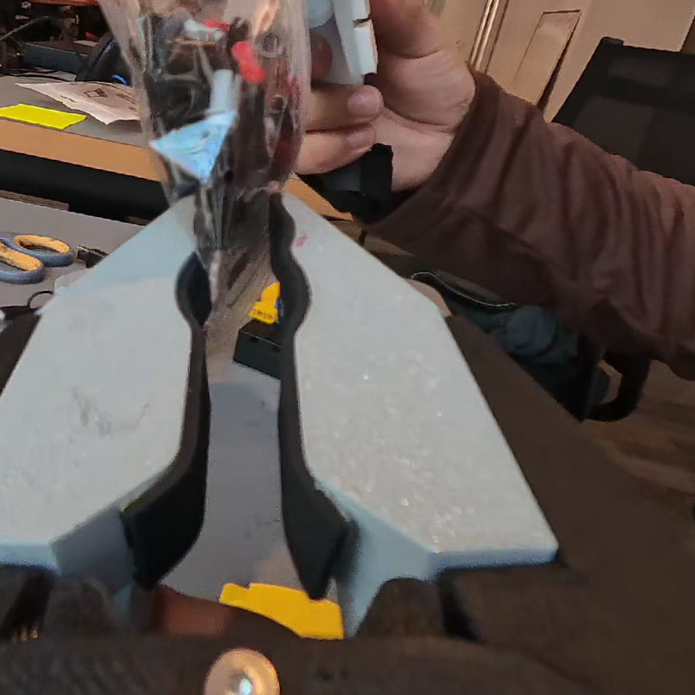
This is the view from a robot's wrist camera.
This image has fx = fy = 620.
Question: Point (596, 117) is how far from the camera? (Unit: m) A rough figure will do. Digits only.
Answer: 1.32

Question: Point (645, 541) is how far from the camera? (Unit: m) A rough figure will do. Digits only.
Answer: 0.07

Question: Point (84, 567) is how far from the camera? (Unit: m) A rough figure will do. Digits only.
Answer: 0.06

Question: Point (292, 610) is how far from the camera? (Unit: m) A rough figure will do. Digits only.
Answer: 0.25

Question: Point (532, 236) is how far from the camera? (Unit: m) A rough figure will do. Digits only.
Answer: 0.35

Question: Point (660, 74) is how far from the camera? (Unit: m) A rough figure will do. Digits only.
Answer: 1.22

